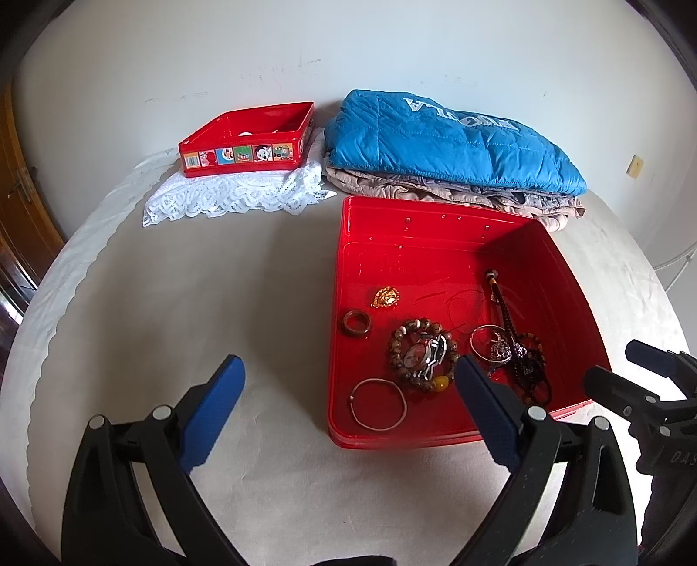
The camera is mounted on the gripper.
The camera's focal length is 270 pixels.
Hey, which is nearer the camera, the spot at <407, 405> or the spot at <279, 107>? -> the spot at <407, 405>
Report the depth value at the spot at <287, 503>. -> 0.145 meters
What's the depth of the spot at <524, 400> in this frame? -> 0.197 meters
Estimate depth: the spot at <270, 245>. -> 0.313 meters
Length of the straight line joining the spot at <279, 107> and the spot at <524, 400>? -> 0.695 meters
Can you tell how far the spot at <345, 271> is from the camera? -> 0.291 meters
